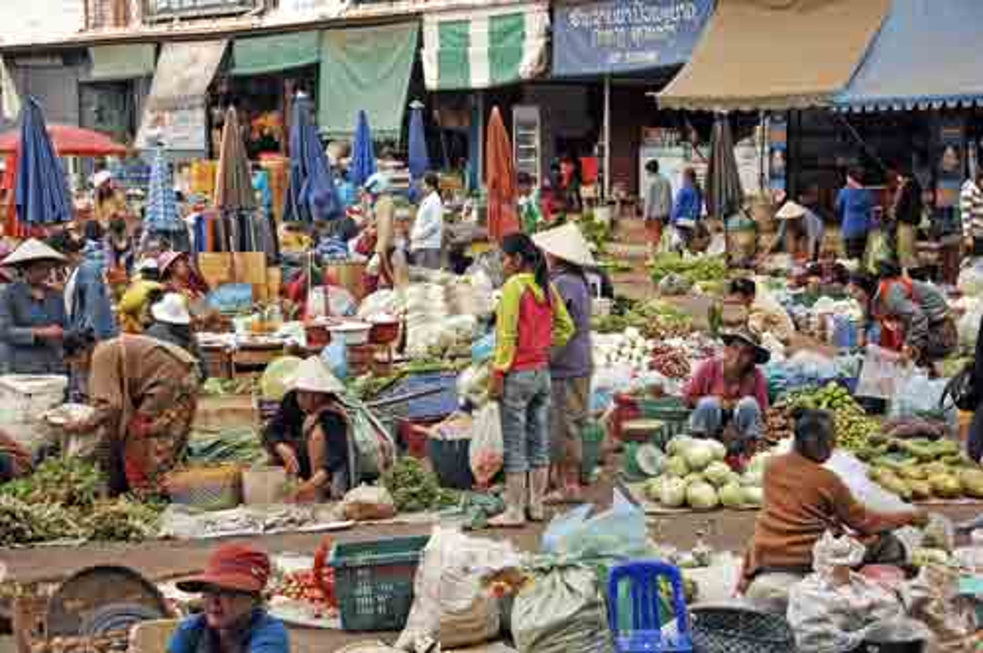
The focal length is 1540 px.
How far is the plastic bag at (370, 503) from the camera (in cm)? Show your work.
Edges: (338, 505), (394, 500)
Physical size ~ 34.8 cm
Size in the image = sqrt((394 - 338)**2 + (505 - 500)**2) = 56 px
Distance = focal length * physical size / size in the image = 1540 * 34.8 / 56 = 957.0 cm
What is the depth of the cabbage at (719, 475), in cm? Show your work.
Edges: (708, 464), (729, 481)
Physical size ~ 17.3 cm
Size in the image = sqrt((729 - 708)**2 + (481 - 464)**2) = 27 px
Distance = focal length * physical size / size in the image = 1540 * 17.3 / 27 = 986.7 cm
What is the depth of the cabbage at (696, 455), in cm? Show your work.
Edges: (685, 463), (710, 448)
Physical size ~ 18.9 cm
Size in the image = sqrt((710 - 685)**2 + (463 - 448)**2) = 29 px
Distance = focal length * physical size / size in the image = 1540 * 18.9 / 29 = 1003.7 cm
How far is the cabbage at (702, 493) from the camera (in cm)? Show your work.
Edges: (685, 495), (718, 495)
Physical size ~ 21.2 cm
Size in the image = 718 - 685 = 33 px
Distance = focal length * physical size / size in the image = 1540 * 21.2 / 33 = 989.3 cm
